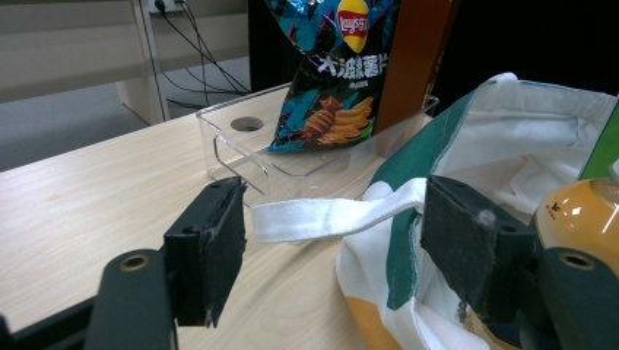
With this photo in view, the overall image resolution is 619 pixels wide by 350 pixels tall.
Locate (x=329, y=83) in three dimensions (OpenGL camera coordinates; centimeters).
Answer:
(2.2, 10.1, -34.8)

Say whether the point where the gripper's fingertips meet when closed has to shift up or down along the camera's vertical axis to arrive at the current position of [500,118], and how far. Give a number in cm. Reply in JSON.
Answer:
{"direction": "up", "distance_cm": 5.9}

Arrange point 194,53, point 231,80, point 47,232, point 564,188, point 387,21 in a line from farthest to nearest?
point 231,80
point 194,53
point 387,21
point 47,232
point 564,188

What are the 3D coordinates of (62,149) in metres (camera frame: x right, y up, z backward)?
(-1.202, 0.126, -1.527)

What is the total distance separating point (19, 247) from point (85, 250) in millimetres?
54

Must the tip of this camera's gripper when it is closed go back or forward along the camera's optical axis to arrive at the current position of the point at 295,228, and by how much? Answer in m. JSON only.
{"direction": "forward", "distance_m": 0.061}

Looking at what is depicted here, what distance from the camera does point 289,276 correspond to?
10.42 inches

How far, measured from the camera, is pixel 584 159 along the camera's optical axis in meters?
0.309

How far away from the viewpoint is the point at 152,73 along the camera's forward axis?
4.908 ft

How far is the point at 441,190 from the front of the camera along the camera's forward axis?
0.298 feet

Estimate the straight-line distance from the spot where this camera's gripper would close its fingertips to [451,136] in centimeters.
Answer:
11.1

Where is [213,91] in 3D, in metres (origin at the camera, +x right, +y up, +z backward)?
(-0.625, 0.552, -2.072)

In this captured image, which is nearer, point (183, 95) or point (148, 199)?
point (148, 199)

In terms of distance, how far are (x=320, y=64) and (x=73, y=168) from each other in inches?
12.02

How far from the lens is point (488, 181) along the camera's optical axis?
1.088 ft

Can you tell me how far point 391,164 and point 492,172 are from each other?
0.501 feet

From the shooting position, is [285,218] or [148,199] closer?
[285,218]

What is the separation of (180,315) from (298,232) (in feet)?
0.343

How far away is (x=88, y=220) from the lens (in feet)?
0.980

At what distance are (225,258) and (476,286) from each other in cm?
6.1

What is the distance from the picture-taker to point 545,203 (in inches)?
6.56

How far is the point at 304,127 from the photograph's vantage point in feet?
1.243

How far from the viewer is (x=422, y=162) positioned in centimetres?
19.7

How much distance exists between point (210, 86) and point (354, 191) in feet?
6.380

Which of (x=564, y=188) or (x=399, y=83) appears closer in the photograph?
(x=564, y=188)

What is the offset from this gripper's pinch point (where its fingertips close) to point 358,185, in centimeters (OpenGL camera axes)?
(4.7, -0.5, -25.0)

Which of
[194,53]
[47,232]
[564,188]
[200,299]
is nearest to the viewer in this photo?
[200,299]
